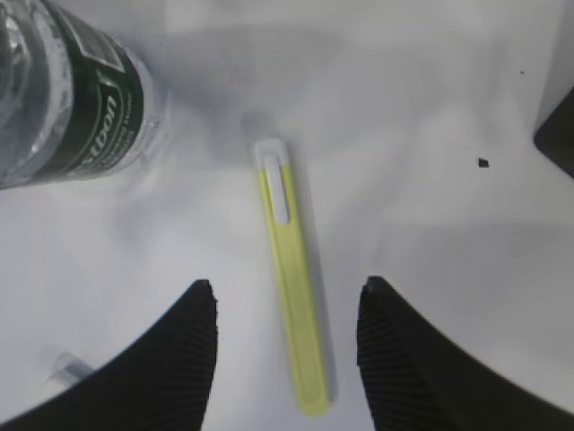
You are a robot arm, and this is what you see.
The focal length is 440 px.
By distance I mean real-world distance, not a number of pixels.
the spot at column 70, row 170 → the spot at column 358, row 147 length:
0.116 m
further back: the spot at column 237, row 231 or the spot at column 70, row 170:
The spot at column 237, row 231
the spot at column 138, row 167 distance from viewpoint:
0.201 m
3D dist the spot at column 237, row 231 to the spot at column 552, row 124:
0.142 m
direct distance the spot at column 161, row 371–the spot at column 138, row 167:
0.141 m
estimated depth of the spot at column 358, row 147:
0.196 m
